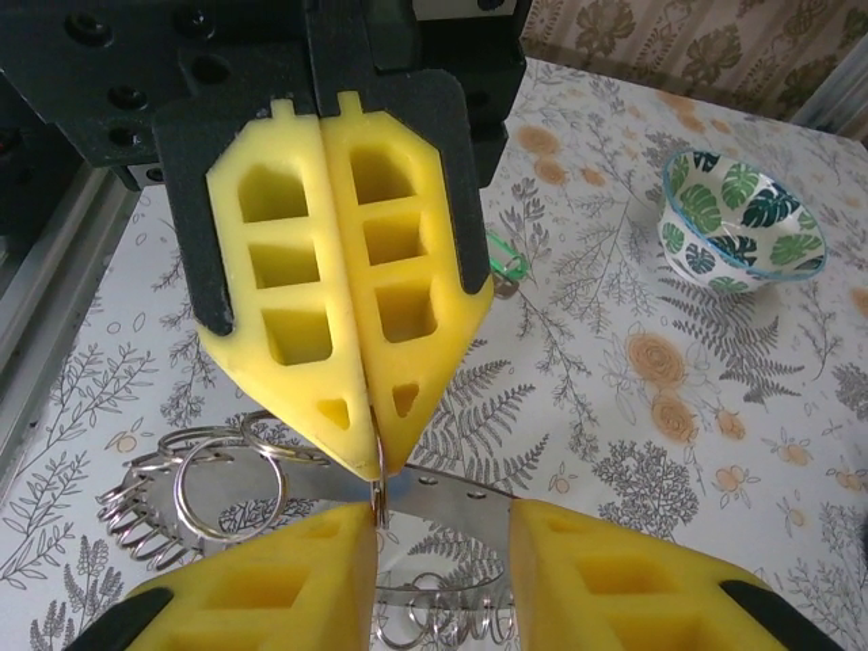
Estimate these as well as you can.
Test item: indicate whether the green-patterned dish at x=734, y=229 is located left or right of the gripper. Answer: Right
What forward advance puts the fingertips level with the green-patterned dish, in cm? Answer: Approx. 33 centimetres
